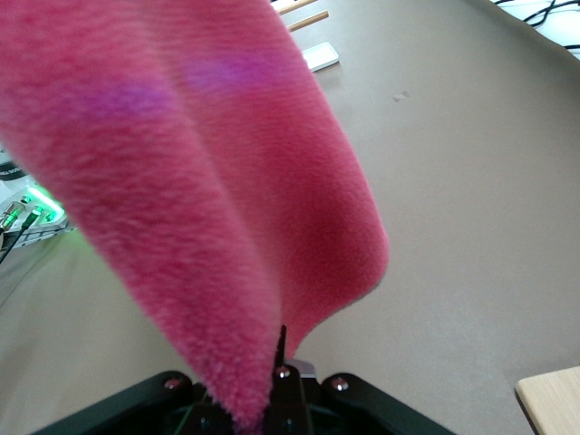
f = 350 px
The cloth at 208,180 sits 4.3 inches from the camera.
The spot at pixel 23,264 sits 26.3 inches from the camera.
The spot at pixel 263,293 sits 4.6 inches from the camera.
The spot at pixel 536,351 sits 13.1 inches from the camera.
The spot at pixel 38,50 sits 3.3 inches from the camera.
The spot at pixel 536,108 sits 21.0 inches from the camera.
